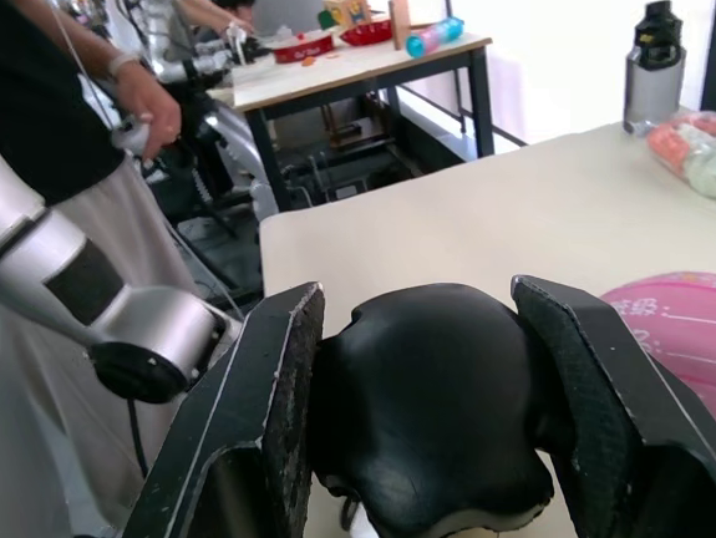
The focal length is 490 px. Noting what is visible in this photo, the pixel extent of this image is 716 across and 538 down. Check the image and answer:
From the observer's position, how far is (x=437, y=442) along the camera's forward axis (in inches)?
2.68

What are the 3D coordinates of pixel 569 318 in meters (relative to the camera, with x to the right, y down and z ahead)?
(0.033, 0.008, 0.074)

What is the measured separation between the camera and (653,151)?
2.325ft

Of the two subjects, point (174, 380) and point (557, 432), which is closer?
point (557, 432)

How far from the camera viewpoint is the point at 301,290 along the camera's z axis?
0.09 meters

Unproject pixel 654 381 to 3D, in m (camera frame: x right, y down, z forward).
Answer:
(0.039, 0.015, 0.062)

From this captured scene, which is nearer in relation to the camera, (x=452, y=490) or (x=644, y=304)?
(x=452, y=490)

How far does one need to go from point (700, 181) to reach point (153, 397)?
0.70 meters

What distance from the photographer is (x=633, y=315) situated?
288 millimetres

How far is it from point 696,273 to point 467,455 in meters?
0.30

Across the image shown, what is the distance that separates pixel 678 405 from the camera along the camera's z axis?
0.06 meters

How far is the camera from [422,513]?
6.6 cm

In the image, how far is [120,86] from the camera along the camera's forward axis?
821 mm

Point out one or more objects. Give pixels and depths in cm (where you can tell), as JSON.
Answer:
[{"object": "person", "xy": [60, 156]}, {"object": "black T-handle", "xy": [426, 430], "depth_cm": 6.9}]

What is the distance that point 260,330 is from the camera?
7.5 centimetres

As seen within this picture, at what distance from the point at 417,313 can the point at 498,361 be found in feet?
0.05

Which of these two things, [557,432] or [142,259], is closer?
[557,432]
